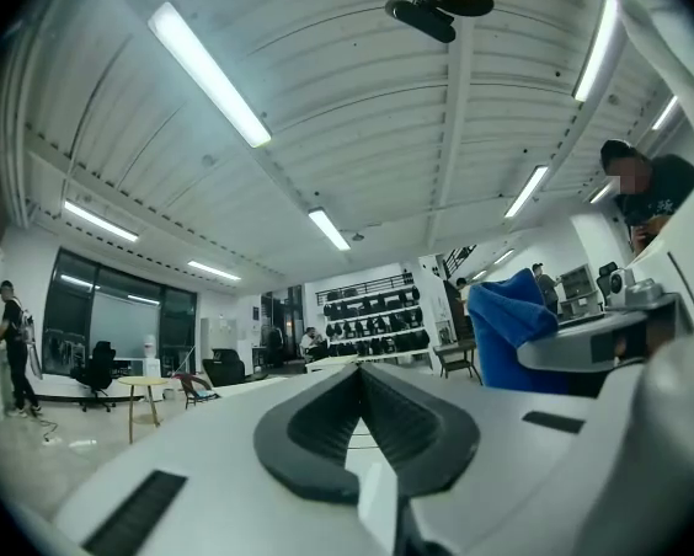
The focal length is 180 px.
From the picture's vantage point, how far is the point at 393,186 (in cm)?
230.4

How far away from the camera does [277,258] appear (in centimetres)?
387.9

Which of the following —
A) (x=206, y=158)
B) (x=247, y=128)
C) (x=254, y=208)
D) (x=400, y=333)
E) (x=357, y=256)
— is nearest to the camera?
(x=247, y=128)

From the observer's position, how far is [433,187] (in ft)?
7.77

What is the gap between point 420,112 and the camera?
132.0cm

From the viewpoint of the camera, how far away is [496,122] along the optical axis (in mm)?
1292

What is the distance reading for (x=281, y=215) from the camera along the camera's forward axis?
8.496ft

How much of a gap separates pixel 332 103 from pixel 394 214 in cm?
199.9

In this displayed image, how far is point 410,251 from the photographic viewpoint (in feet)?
13.37

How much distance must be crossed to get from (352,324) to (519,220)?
14.522 ft

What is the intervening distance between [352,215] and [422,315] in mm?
2260

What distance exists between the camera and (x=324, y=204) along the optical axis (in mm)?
2506

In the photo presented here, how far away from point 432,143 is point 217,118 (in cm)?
218.2

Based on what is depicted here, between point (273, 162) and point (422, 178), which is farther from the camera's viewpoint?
point (422, 178)

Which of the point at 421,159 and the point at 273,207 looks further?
the point at 273,207

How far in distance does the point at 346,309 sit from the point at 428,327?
166.4 centimetres

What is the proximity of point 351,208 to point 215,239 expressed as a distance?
2.38 metres

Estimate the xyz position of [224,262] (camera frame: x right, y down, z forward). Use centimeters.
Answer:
(-242.1, -28.5, 329.9)

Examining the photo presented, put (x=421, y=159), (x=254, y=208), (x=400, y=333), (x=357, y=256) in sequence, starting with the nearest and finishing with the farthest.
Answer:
(x=421, y=159) → (x=254, y=208) → (x=400, y=333) → (x=357, y=256)

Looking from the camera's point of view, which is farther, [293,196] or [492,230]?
[492,230]

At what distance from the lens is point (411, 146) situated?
5.634ft

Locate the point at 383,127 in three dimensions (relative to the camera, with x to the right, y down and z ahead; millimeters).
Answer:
(346, -1484, 1482)

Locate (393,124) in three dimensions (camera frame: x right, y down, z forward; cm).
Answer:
(44.2, -150.7, 145.8)
